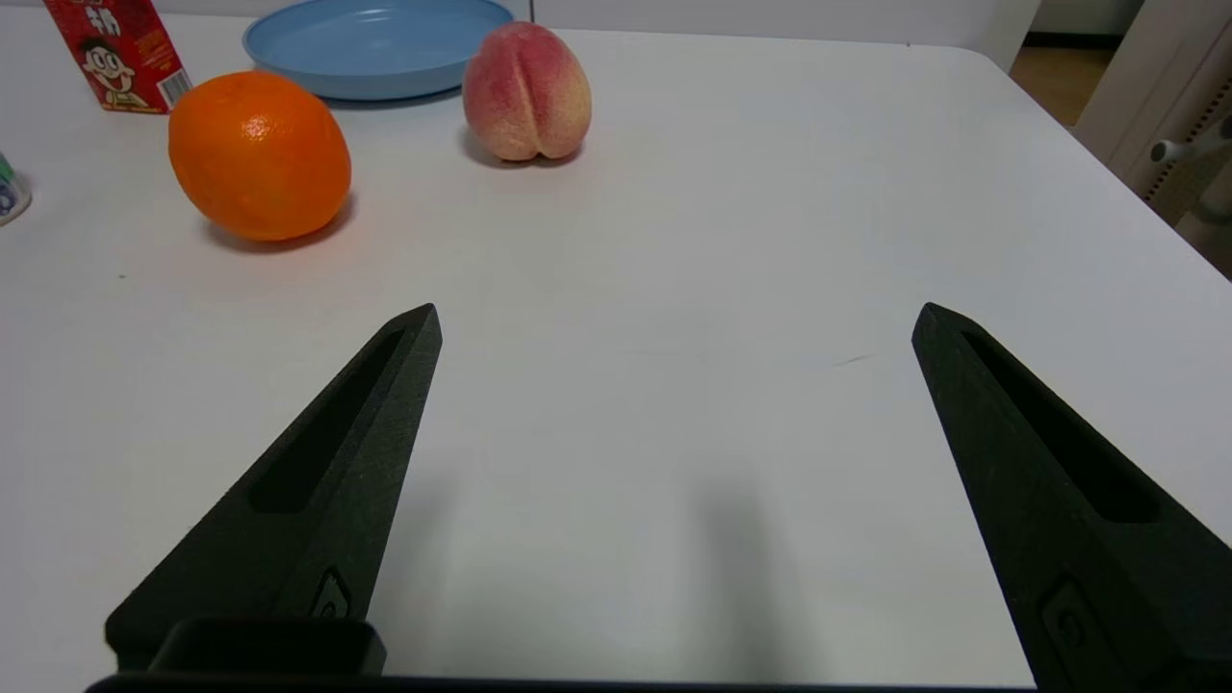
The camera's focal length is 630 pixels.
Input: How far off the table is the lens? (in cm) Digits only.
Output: 18.6
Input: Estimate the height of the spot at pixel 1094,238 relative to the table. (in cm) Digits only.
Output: 0.0
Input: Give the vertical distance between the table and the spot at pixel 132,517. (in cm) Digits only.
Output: 0.0
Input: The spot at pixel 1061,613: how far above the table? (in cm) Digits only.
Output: 11.3
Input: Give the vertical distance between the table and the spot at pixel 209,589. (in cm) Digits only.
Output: 12.3
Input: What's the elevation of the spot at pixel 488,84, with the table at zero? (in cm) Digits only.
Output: 5.1
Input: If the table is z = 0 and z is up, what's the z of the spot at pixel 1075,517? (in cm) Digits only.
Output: 12.3
